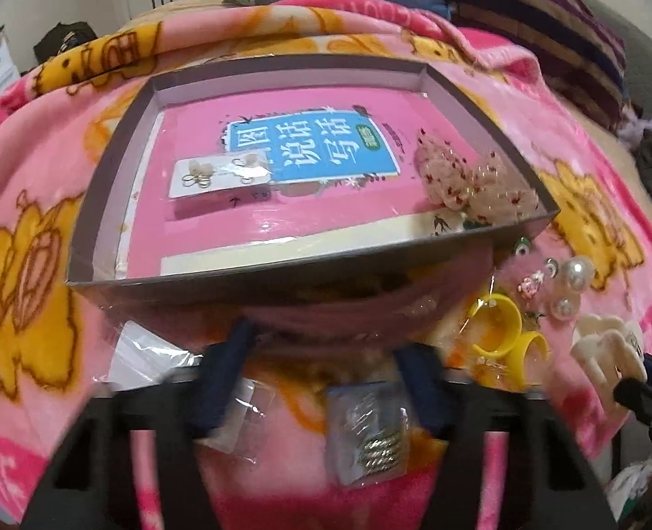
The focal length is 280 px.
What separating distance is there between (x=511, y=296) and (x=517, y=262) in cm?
2.0

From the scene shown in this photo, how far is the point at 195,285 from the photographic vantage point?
11.0cm

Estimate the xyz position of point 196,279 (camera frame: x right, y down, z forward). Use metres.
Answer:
(-0.051, 0.006, 0.104)

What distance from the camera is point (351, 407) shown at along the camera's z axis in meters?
0.100

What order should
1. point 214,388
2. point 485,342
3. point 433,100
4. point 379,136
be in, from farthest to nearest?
1. point 433,100
2. point 379,136
3. point 485,342
4. point 214,388

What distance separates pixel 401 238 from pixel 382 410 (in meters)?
0.101

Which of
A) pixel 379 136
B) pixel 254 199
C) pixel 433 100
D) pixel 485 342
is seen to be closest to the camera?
pixel 485 342

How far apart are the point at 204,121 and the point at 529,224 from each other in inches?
10.52

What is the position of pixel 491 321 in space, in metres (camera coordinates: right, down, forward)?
(0.100, 0.035, 0.147)

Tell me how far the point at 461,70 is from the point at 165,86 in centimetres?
41.0

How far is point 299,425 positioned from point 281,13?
0.466m

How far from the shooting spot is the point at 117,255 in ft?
0.462

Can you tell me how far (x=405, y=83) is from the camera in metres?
0.267

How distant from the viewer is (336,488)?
0.338ft

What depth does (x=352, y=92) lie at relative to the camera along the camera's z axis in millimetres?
254

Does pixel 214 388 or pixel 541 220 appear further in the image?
pixel 541 220

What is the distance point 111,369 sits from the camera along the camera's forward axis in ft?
0.328

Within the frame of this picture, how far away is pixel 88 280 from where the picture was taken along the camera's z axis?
0.107 meters

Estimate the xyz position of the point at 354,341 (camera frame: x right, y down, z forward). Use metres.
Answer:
(0.014, 0.036, 0.131)

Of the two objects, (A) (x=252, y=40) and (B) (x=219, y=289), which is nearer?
(B) (x=219, y=289)

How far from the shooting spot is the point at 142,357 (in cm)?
10.4

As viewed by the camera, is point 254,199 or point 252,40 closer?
point 254,199

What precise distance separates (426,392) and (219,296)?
99 mm
